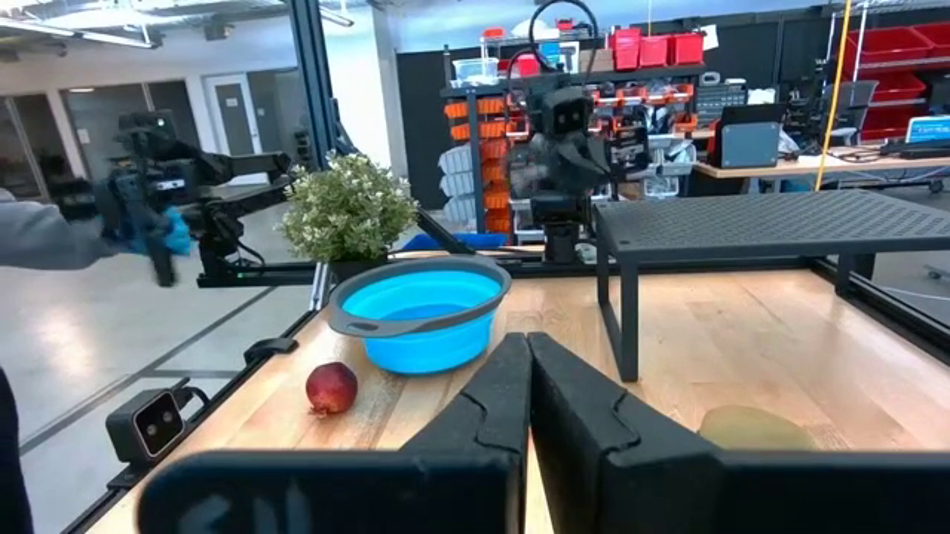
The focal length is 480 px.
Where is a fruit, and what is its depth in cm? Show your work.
Position in the image: (331, 380)
Edges: (306, 393), (357, 383)
Size in pixels = √((357 − 306)² + (393 − 383)²) = 52 px
Physical size ≈ 4.6 cm
Distance from the camera = focal length × physical size / size in pixels = 480 × 4.6 / 52 = 42.5 cm
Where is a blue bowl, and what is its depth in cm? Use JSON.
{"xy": [417, 304], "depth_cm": 60.4}
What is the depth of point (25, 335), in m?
2.889
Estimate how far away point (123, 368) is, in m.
2.395
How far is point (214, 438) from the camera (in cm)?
43.0
